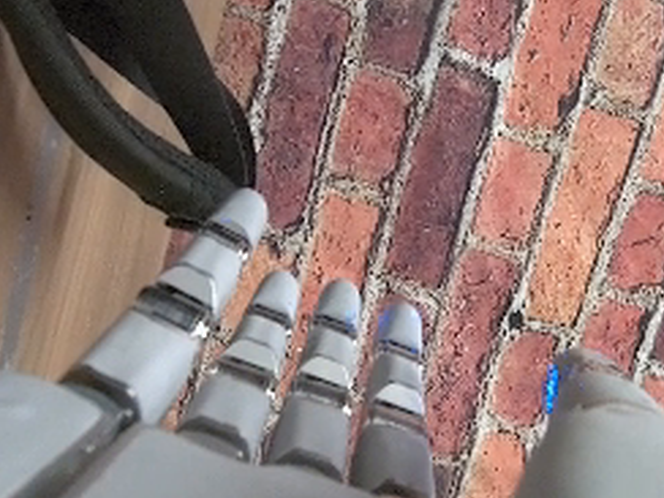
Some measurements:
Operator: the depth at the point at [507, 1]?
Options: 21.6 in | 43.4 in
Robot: 21.6 in
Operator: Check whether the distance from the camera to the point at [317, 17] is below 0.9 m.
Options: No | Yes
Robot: Yes
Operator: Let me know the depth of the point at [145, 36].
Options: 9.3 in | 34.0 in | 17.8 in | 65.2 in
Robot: 9.3 in
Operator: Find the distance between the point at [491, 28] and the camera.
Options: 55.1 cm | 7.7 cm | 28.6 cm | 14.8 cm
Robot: 55.1 cm
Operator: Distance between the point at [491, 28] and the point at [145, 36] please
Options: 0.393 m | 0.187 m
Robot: 0.393 m
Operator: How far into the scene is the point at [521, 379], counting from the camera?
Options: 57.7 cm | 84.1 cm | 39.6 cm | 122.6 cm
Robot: 57.7 cm
